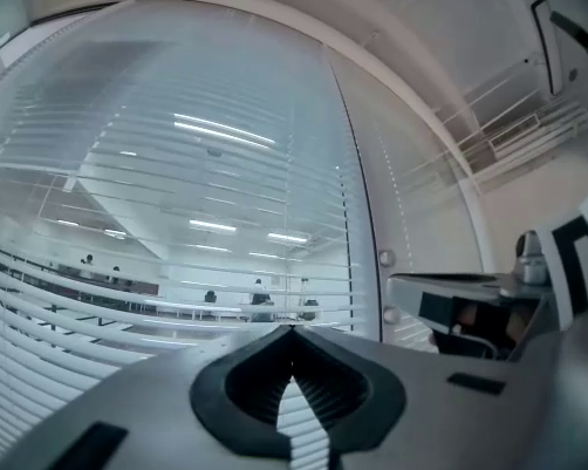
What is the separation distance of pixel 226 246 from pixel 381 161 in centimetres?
48.0

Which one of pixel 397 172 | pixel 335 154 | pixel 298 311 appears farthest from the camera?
pixel 397 172

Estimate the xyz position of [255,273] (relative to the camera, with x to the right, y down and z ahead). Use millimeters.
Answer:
(-48, 49, 217)

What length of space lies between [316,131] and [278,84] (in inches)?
6.51

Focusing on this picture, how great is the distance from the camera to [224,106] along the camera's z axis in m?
0.266

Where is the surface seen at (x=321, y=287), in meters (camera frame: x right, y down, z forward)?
(0.041, 0.078, 0.253)

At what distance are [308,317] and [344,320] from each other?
67 mm

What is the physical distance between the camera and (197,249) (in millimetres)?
192

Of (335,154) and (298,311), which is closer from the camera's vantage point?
(298,311)

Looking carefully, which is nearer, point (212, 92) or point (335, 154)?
point (212, 92)

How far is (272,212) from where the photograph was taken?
0.251 metres

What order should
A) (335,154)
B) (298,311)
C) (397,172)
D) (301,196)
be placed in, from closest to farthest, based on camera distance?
1. (298,311)
2. (301,196)
3. (335,154)
4. (397,172)

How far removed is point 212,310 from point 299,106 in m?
0.441

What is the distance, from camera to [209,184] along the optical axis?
0.220 metres

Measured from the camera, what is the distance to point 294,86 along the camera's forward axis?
1.260 ft

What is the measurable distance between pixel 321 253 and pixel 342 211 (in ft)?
0.323

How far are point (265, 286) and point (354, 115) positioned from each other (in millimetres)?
541

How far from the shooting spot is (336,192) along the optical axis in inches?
12.85

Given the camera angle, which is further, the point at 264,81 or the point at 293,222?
the point at 264,81

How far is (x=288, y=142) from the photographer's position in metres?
0.309

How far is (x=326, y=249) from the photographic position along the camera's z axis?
0.911 feet

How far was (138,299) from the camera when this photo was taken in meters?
0.144

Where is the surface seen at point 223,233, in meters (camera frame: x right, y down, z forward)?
(-0.090, -0.002, 0.214)
